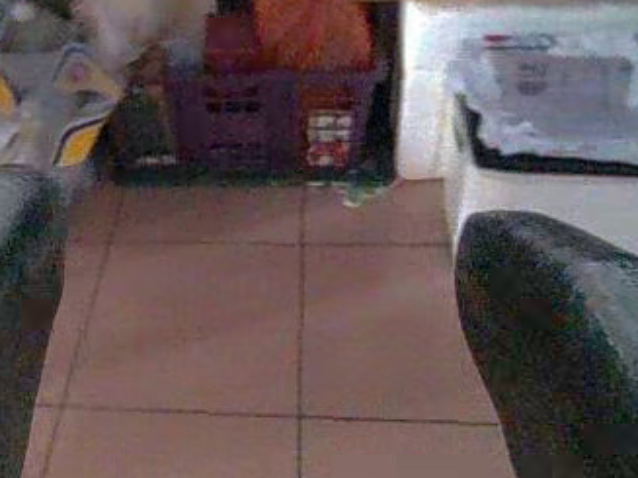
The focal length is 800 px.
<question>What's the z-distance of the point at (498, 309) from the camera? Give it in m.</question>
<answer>about 0.099 m</answer>
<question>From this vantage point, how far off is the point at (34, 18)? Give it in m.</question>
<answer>about 0.999 m</answer>
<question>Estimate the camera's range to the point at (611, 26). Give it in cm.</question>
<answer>about 101.5 cm</answer>
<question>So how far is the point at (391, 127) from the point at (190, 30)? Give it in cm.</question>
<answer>about 32.6 cm</answer>
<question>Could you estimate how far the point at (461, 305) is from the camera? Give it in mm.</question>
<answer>about 114 mm</answer>
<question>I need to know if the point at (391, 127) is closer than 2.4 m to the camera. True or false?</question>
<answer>true</answer>
